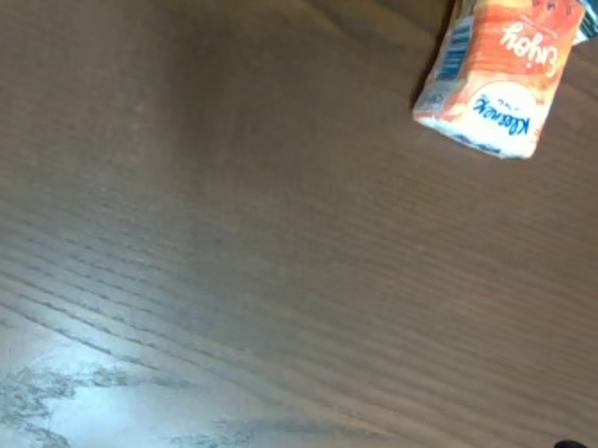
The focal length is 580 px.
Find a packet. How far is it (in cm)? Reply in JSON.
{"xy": [486, 100], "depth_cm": 25.1}
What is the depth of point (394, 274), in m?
0.291
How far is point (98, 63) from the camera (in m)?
0.256
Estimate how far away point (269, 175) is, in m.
0.275
